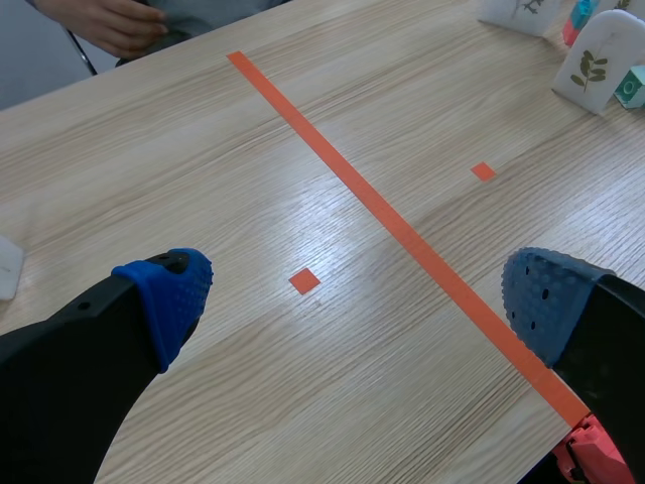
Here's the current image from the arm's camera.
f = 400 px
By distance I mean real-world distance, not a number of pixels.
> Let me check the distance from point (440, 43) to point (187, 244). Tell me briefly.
They're about 41.6 cm apart.
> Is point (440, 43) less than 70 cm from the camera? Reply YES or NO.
YES
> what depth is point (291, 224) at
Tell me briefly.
Roughly 37.6 cm.
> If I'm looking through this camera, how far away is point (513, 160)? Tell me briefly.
Approximately 41.2 cm.
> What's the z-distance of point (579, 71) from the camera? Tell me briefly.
That's 43.5 cm.
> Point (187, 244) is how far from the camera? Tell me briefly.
I'd say 36.6 cm.
